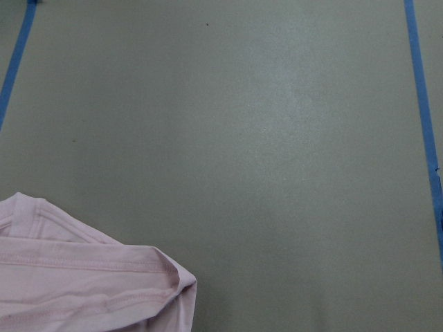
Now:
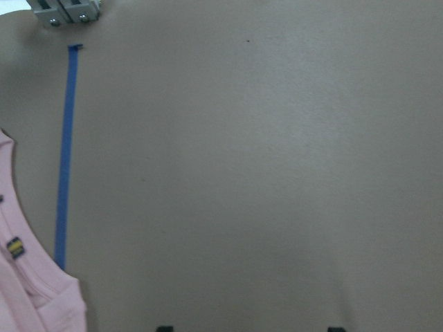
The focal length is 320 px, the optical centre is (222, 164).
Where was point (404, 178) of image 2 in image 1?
[323, 180]
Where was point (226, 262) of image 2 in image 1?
[137, 232]
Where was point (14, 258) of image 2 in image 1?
out of view
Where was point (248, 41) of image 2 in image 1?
[207, 24]
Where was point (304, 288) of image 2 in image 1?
[205, 268]
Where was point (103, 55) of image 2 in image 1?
[62, 12]
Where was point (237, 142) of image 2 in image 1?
[174, 120]
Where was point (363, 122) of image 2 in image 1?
[297, 122]
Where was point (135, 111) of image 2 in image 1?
[81, 72]
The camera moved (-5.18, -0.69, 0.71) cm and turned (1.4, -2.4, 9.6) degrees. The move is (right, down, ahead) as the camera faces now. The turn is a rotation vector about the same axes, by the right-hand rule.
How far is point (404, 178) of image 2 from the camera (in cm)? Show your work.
Same point in image 1: (323, 180)
Lens distortion: small
Corrected for the turn = (323, 180) rotated by (-1.4, 2.4, -9.6) degrees = (340, 170)
Disparity in x = 340 - 404 = -64 px
Pixels from centre = 340 - 222 = 118 px
Depth = (focal length * move right - pixels from centre * move ahead) / disparity = (320 * (-5.18) - 118 * 0.71) / (-64) = (-1657.6 - 83.78) / (-64) = -1741.38 / (-64) = 27.2 cm
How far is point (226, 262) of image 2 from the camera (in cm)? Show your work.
Same point in image 1: (137, 232)
Lens distortion: small
Corrected for the turn = (137, 232) rotated by (-1.4, 2.4, -9.6) degrees = (164, 252)
Disparity in x = 164 - 226 = -62 px
Pixels from centre = 164 - 222 = -58 px
Depth = (focal length * move right - pixels from centre * move ahead) / disparity = (320 * (-5.18) - (-58) * 0.71) / (-62) = (-1657.6 - (-41.18)) / (-62) = -1616.42 / (-62) = 26.1 cm
